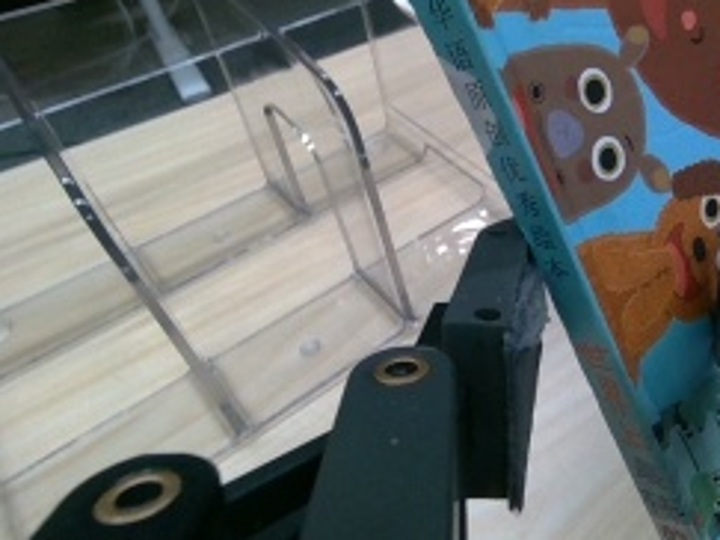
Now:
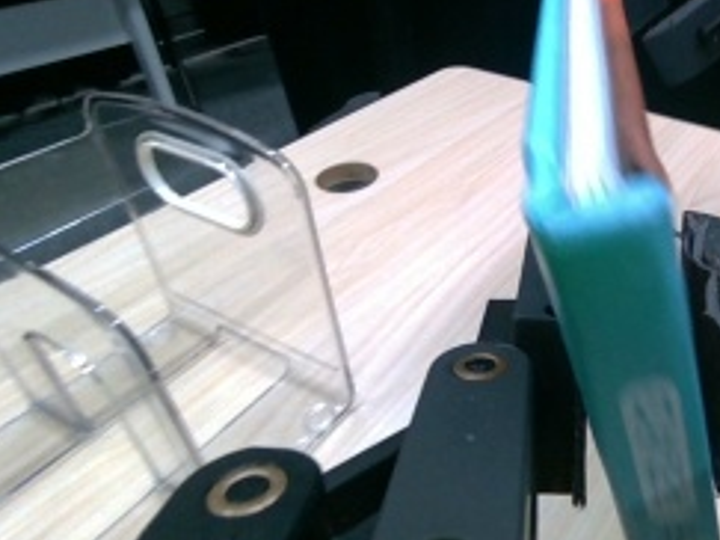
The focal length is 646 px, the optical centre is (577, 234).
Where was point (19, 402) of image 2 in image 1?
[260, 179]
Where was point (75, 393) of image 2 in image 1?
[302, 180]
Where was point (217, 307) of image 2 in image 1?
[430, 128]
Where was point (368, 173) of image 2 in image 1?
hidden
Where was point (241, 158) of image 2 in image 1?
out of view
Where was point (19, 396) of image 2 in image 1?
[260, 174]
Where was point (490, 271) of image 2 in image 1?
hidden
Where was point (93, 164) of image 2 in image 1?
out of view
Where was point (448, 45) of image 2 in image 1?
out of view
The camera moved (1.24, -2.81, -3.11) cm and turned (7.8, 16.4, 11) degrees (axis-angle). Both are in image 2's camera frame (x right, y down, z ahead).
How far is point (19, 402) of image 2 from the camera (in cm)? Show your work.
Match in image 1: (260, 179)
Lens distortion: too large to triangulate
Estimated depth ≈ 33.4 cm
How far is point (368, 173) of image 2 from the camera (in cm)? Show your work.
Match in image 1: hidden, so can't triangulate
Estimated depth ≈ 53.6 cm
